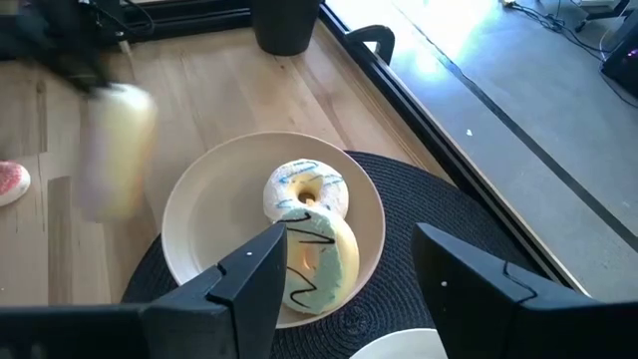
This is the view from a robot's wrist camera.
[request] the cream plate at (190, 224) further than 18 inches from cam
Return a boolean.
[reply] False
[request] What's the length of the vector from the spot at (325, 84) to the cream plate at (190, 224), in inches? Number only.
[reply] 10.8
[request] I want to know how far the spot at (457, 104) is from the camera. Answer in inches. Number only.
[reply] 71.1
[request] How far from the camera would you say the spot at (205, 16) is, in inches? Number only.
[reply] 20.0
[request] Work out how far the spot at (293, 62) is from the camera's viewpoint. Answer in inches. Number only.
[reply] 19.1
